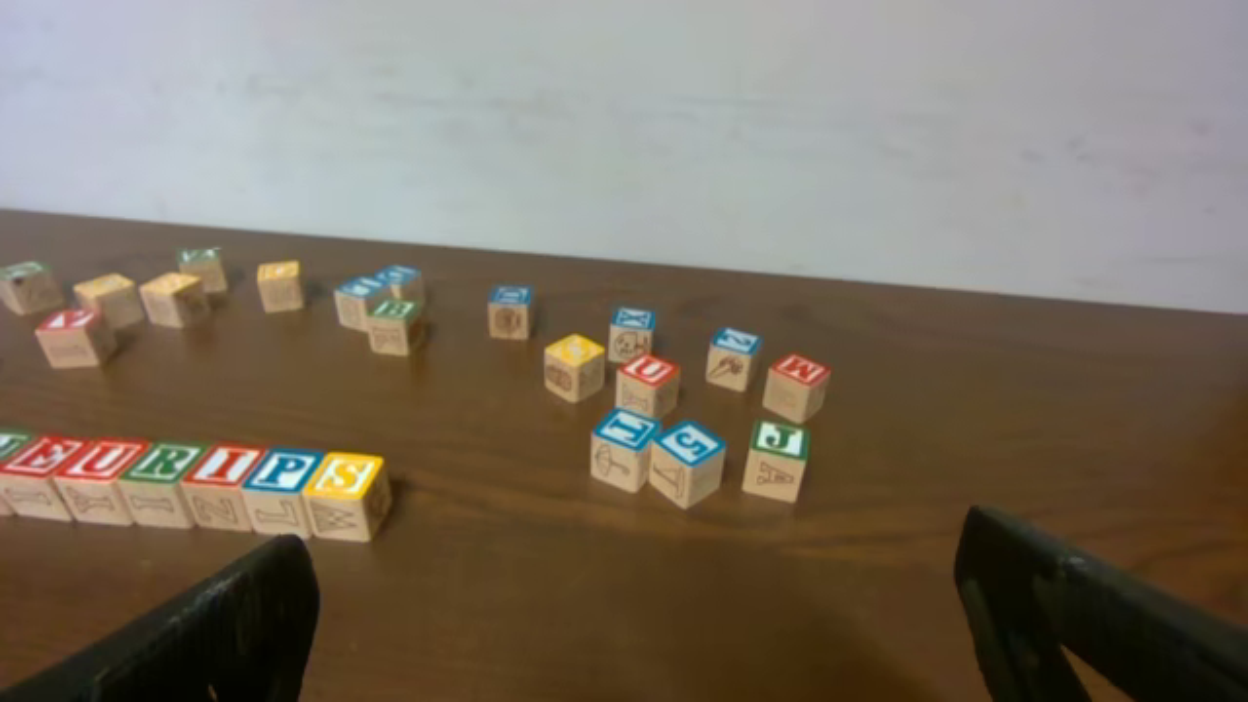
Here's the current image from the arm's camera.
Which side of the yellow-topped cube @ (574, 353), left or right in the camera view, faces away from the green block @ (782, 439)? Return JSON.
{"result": "left"}
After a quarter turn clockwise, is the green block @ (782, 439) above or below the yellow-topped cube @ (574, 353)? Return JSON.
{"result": "below"}
